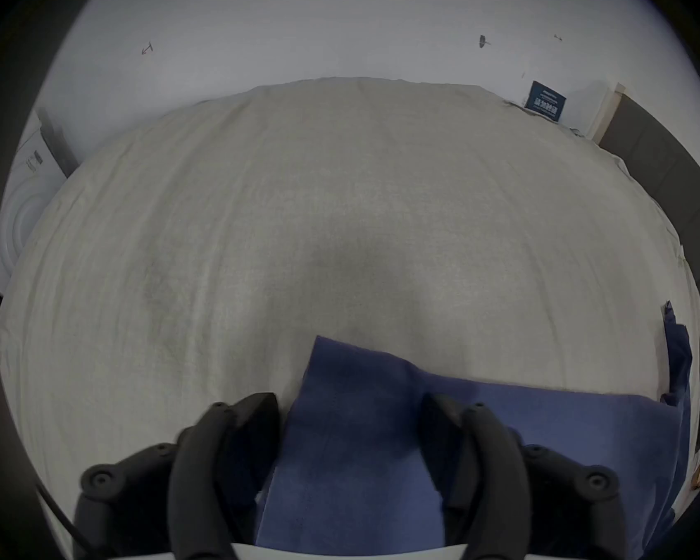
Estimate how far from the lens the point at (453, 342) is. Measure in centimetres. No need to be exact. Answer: I'd estimate 11 cm.
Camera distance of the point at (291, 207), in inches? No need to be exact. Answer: It's about 6 in away.
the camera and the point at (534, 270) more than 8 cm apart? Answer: Yes.
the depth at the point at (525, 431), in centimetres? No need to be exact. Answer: The camera is 8 cm from the point at (525, 431).
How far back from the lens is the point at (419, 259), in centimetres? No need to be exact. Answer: 14 cm from the camera.
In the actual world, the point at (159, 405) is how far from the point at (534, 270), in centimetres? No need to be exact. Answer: Around 26 cm.
